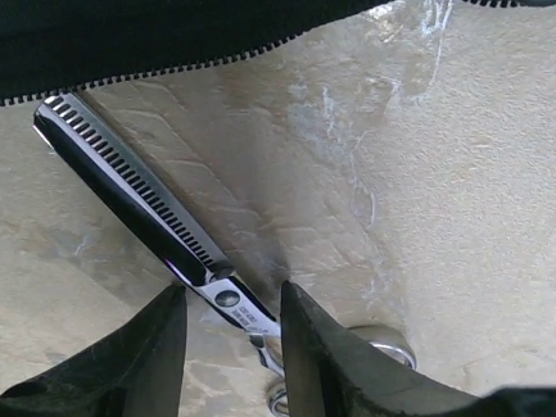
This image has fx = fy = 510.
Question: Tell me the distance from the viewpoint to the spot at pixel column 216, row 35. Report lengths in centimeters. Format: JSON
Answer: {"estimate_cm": 9.3}

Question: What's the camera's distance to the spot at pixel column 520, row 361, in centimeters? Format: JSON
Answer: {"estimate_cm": 19.5}

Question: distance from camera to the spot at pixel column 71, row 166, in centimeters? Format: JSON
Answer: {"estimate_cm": 11.4}

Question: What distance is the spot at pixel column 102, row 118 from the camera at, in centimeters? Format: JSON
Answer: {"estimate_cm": 11.1}

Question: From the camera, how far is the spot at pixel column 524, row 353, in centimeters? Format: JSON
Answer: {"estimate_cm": 19.2}

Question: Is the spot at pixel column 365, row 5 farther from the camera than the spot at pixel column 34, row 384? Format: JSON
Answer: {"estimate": true}

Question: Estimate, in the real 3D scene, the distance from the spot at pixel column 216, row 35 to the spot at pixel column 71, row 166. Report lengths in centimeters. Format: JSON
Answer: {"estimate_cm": 4.7}

